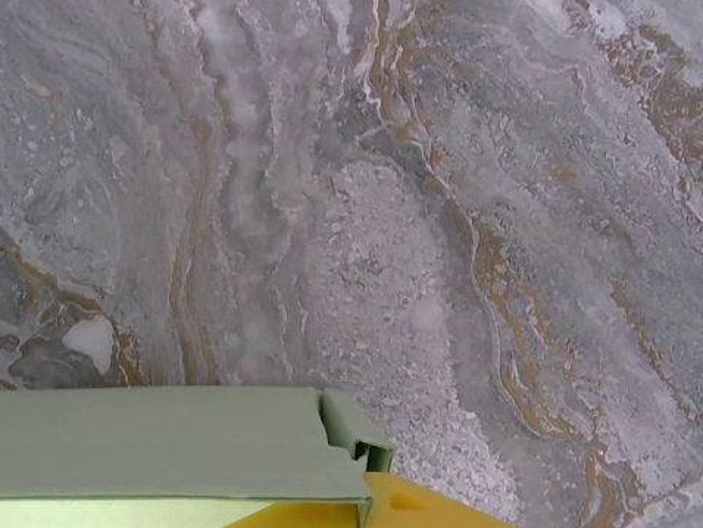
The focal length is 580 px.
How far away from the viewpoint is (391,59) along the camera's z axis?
0.23 metres

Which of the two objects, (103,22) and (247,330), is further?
(103,22)

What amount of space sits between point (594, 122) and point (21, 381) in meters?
0.24

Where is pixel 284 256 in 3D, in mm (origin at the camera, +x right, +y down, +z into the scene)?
(-25, -3, 219)

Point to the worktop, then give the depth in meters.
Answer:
(468, 156), 0.222 meters

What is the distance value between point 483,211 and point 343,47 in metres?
0.09

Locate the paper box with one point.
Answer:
(102, 443)

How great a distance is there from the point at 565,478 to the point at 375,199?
124 mm

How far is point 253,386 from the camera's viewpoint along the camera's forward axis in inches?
8.36

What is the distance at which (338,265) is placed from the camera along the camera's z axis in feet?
0.71

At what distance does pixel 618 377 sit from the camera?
0.21 m

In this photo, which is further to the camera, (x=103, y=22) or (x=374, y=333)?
(x=103, y=22)

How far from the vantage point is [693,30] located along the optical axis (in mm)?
226

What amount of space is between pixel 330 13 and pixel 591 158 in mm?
117

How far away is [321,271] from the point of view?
218mm

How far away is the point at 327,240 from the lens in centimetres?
22.0

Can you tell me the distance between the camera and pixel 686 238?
0.702 ft

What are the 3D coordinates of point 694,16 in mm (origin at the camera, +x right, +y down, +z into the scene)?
(134, -96, 227)
